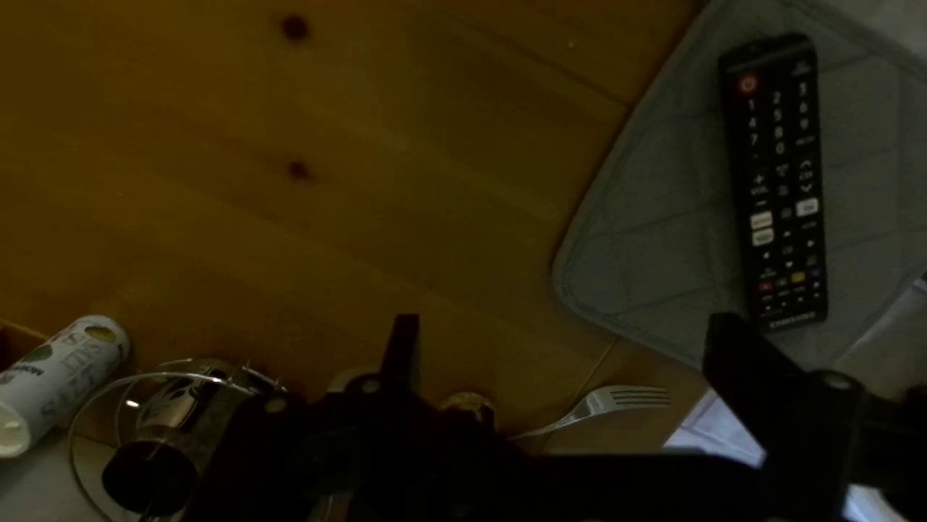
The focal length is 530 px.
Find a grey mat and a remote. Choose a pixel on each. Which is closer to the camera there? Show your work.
Grey mat: pixel (652, 246), depth: about 31.8 cm
Remote: pixel (778, 181), depth: about 27.2 cm
Compare the depths: 27.2 < 31.8
Answer: remote
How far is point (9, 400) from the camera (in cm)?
28.8
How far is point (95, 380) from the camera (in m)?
0.341
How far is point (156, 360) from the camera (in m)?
0.377
